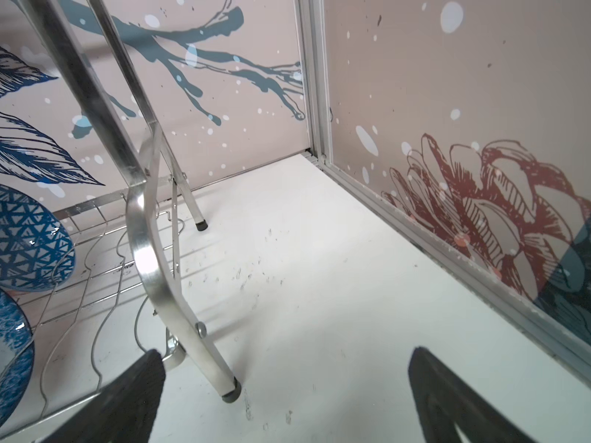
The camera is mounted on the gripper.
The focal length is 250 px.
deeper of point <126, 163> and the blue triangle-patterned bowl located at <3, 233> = blue triangle-patterned bowl located at <3, 233>
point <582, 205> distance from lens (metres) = 0.204
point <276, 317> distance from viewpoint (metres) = 0.248
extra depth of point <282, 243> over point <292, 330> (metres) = 0.091
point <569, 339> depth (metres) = 0.234
